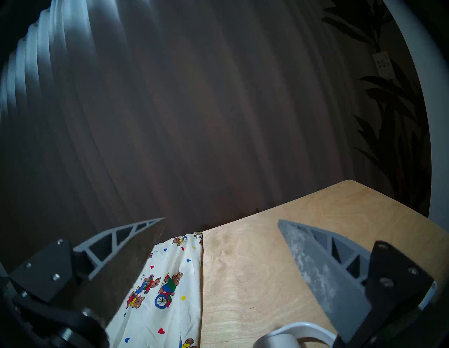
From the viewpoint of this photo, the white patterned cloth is 9 inches away.
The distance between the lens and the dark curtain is 38 inches.
